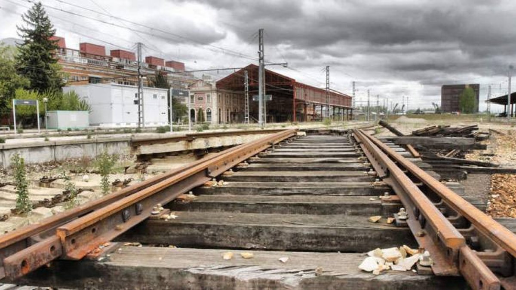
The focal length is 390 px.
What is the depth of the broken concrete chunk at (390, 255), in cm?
199.7
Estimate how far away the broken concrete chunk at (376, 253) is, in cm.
205.5
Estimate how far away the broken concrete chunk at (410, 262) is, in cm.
191.6
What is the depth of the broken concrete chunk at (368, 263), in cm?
192.1
